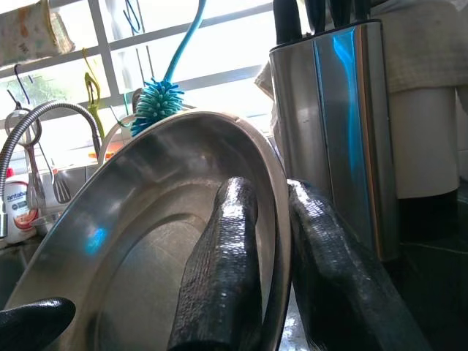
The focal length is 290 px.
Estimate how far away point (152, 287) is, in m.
0.166
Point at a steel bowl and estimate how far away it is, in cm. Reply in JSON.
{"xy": [112, 256], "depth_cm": 20.6}
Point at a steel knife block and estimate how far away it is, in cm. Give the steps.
Pixel: (329, 73)
Endpoints: (283, 148), (390, 139)
Apparent size = sqrt((390 - 283)**2 + (148 - 139)**2) = 107 px
Physical size ~ 10.3 cm
Depth = focal length * physical size / apparent size = 290 * 10.3 / 107 = 27.9 cm
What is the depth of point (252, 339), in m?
0.061
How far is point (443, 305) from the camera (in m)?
0.234
